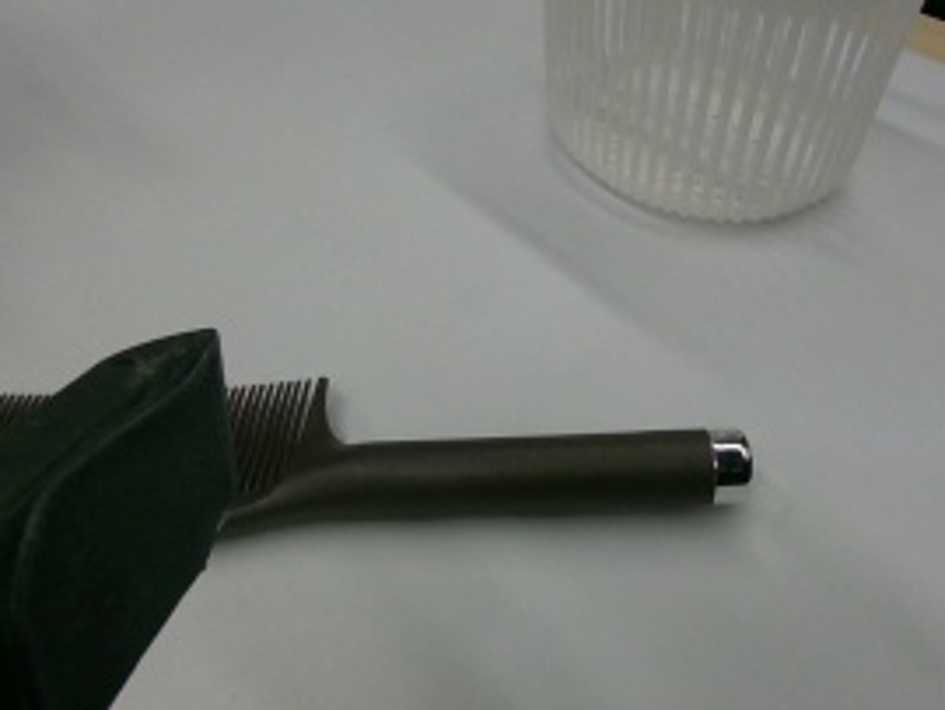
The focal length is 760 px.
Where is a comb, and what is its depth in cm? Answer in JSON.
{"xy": [309, 477], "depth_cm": 18.8}
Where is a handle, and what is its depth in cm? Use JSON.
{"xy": [495, 477], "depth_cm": 18.4}
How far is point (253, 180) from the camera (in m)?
0.300
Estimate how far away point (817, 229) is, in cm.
27.7
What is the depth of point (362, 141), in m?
0.321
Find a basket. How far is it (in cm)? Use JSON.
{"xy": [733, 1], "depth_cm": 21.3}
